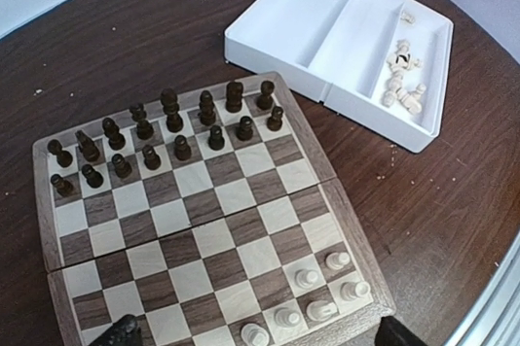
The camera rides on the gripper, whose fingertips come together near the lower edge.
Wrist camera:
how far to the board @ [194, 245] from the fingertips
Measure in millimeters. Something like 186 millimeters.
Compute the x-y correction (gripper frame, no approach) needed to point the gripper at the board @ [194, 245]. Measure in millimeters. Move the gripper 56 millimeters to the left and 86 millimeters down.
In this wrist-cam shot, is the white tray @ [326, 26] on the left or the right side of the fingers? Right, that's it.
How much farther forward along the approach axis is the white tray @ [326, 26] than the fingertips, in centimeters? 42.4 centimeters more.
